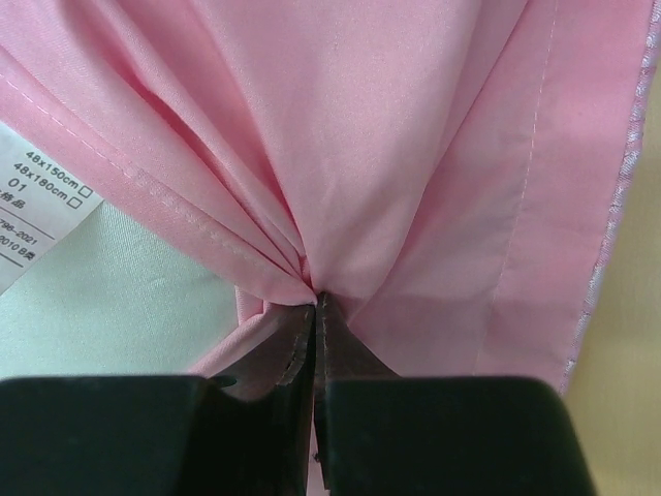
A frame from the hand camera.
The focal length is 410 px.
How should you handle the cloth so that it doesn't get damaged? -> Grip gently, don't yank it
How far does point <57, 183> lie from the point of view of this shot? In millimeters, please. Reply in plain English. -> 132 mm from the camera.
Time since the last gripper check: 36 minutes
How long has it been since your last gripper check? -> 36 minutes
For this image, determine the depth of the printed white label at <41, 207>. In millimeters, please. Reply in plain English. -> 134 mm from the camera.
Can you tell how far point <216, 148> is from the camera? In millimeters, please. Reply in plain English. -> Around 131 mm.
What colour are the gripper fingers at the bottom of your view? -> Black
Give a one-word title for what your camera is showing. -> Fabric
